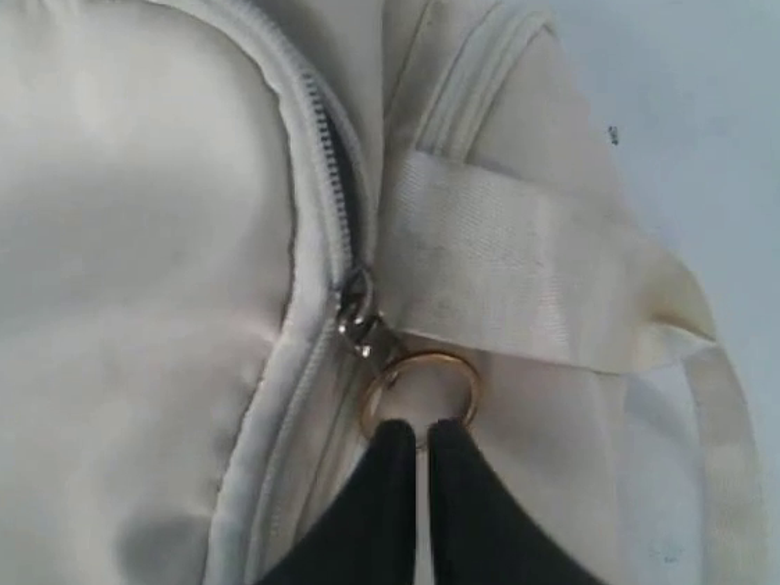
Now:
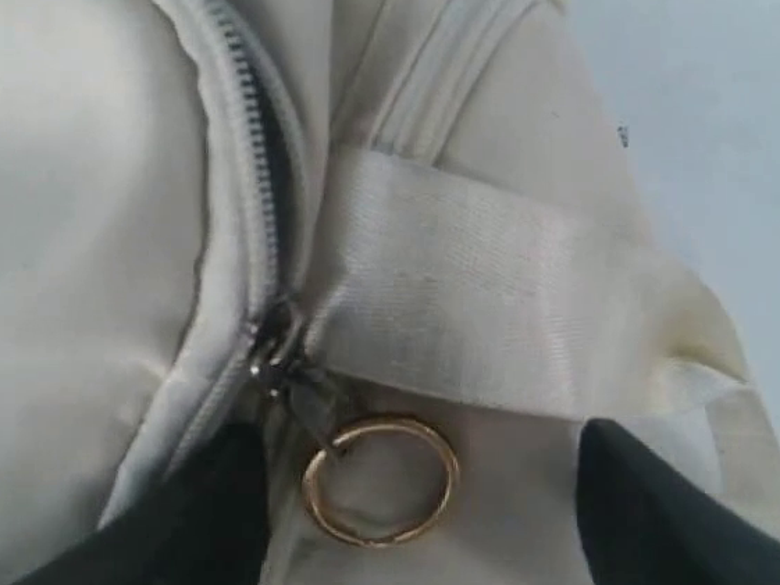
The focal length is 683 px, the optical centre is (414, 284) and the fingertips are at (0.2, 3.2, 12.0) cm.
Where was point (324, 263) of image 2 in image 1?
[383, 242]
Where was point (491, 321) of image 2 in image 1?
[507, 284]
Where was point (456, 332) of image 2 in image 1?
[481, 293]
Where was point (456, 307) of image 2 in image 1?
[480, 274]
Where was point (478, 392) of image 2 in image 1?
[496, 342]
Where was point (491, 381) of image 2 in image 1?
[505, 334]
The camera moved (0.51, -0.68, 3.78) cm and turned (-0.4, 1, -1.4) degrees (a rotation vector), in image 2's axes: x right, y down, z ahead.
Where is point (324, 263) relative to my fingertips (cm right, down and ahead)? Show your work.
Match in image 1: (383, 242)
Lens distortion: small
With the camera's turn undone = (383, 242) rotated by (0.4, -1, 1.4) degrees = (372, 236)
Shift in x = 372 - 324 = 48 px
Pixels from centre = 372 - 414 = -42 px
Depth = (focal length × move right - pixels from centre × move ahead) / shift = (683 × 0.51 - (-42) × 3.78) / 48 = (348.33 - (-158.76)) / 48 = 507.09 / 48 = 10.6 cm
Right of the camera = (x - centre x) × depth / focal length = (324 - 414) × 10.6 / 683 = -1.4 cm
Down from the camera = (y - centre y) × depth / focal length = (263 - 284) × 10.6 / 683 = -0.3 cm
Offset = (right, down, depth) - fingertips = (-1.4, -0.3, 10.6) - (0.2, 3.2, 12.0) = (-1.6, -3.5, -1.4) cm
Is that point where the fingertips would close? no
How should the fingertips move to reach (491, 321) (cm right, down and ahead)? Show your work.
Match in image 1: (507, 284)
Lens distortion: small
With the camera's turn undone = (507, 284) rotated by (0.4, -1, 1.4) degrees = (495, 281)
Shift in y = 281 - 321 = -40 px
Pixels from centre = 281 - 284 = -3 px
Depth = (focal length × move down - pixels from centre × move ahead) / shift = (683 × (-0.68) - (-3) × 3.78) / (-40) = (-464.44 - (-11.34)) / (-40) = -453.1 / (-40) = 11.3 cm
Right of the camera = (x - centre x) × depth / focal length = (491 - 414) × 11.3 / 683 = 1.3 cm
Down from the camera = (y - centre y) × depth / focal length = (321 - 284) × 11.3 / 683 = 0.6 cm
Offset = (right, down, depth) - fingertips = (1.3, 0.6, 11.3) - (0.2, 3.2, 12.0) = (1.1, -2.6, -0.7) cm
Is that point where the fingertips would close? no
